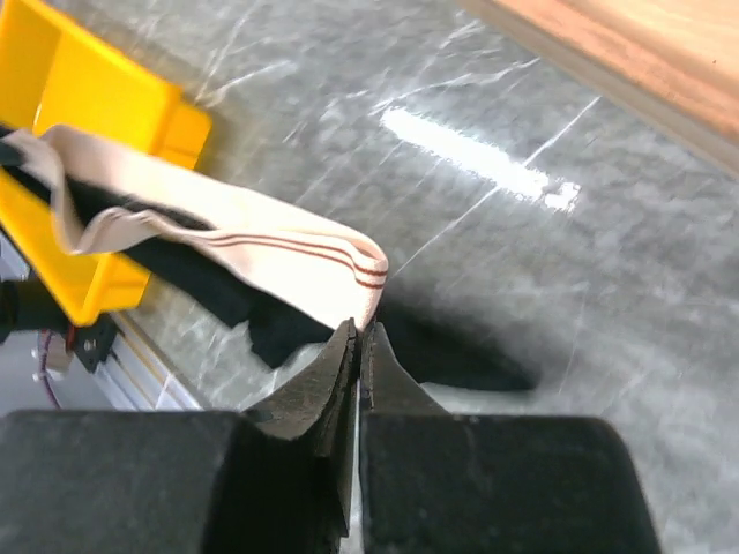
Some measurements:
Prompt: Check whether the distance from the camera to the spot at pixel 29,298 is below 41 inches. True or false?
Response: true

Prompt: Report the depth value at the spot at pixel 183,177. Reply in plain English.
Response: I'd say 8.9 inches.

Prompt: Hey, which is nearer the camera, the spot at pixel 180,49 or the spot at pixel 576,137? Reply in plain English.
Response: That would be the spot at pixel 576,137.

